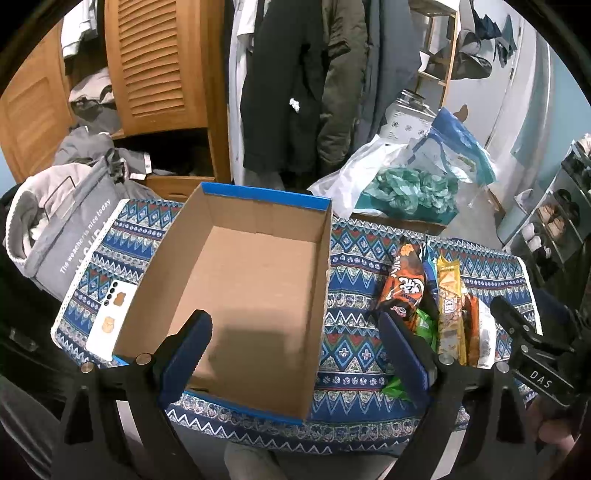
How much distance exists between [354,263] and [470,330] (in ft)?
0.812

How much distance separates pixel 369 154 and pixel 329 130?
0.410 ft

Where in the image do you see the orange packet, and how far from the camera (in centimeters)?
(404, 284), 29.9 centimeters

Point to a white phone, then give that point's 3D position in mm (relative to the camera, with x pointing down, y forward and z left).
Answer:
[110, 317], at (125, 296, 333)

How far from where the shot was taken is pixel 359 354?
29.4cm

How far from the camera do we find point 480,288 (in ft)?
1.279

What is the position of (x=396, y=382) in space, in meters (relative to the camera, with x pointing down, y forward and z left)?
(0.185, 0.249, -0.141)

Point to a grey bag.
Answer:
(66,236)

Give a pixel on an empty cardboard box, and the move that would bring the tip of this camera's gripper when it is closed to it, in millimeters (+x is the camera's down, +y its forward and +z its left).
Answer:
[251, 291], offset (35, 230, 70)

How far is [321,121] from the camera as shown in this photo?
0.506 metres

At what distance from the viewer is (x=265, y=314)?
338mm

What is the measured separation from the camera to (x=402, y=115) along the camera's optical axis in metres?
0.607

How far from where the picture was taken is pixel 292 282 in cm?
37.5

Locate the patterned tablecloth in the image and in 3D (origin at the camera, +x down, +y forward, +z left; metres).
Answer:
[354, 258], at (0.018, 0.393, -0.107)

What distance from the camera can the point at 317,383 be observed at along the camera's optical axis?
0.273 metres

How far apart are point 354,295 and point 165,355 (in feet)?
1.043

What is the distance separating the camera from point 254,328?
0.322 meters

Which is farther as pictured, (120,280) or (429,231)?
(429,231)

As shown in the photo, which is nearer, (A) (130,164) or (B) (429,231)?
(B) (429,231)

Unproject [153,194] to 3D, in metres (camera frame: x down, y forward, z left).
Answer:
(-0.231, 0.807, 0.594)

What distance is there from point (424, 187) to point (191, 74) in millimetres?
726

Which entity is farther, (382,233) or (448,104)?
(448,104)

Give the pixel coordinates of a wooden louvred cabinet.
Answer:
(155,62)
